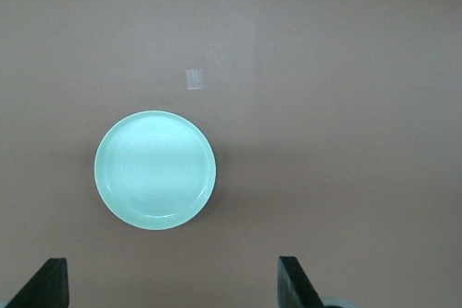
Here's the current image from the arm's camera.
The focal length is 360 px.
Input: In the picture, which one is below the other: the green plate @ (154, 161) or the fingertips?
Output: The fingertips.
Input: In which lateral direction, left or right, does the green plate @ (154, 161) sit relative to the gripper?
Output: Left.
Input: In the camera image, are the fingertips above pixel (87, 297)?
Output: Yes.
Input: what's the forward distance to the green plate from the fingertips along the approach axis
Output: 392 millimeters.
